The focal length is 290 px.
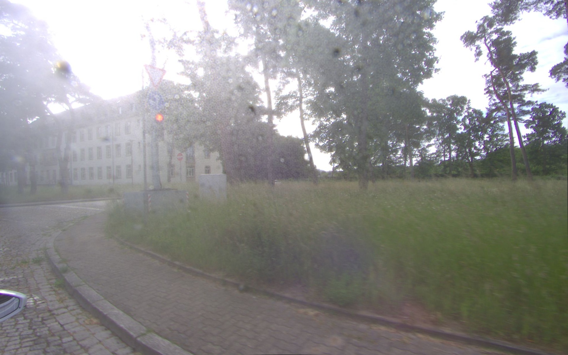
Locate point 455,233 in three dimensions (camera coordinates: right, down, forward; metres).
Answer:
(2.10, 0.59, 3.55)

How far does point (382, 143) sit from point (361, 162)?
2270mm

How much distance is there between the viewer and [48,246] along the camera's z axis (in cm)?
673

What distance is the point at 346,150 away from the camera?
20033 millimetres

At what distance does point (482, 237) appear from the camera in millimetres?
3526

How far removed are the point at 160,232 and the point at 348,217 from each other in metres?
4.51

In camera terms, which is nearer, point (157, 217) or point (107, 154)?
point (157, 217)

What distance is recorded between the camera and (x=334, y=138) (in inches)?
713

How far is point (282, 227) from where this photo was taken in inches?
200

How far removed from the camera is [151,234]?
20.9 ft

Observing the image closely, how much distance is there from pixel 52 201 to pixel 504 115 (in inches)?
2237

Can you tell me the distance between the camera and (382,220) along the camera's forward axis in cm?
412

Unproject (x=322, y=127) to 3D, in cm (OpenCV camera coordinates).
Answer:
(241, -343, 1860)

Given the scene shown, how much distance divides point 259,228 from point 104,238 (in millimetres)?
5263

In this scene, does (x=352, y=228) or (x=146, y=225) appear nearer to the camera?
(x=352, y=228)

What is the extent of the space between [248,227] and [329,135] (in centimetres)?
1458

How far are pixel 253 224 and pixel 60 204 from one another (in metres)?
22.0

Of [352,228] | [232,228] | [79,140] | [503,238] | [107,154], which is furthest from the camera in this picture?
[79,140]

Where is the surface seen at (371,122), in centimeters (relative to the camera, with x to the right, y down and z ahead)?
(581, -388, 1945)

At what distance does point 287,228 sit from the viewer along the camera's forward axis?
4.72 m

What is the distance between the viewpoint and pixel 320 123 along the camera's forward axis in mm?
20445

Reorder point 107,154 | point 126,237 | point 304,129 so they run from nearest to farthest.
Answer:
point 126,237
point 304,129
point 107,154

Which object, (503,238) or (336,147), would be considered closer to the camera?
(503,238)
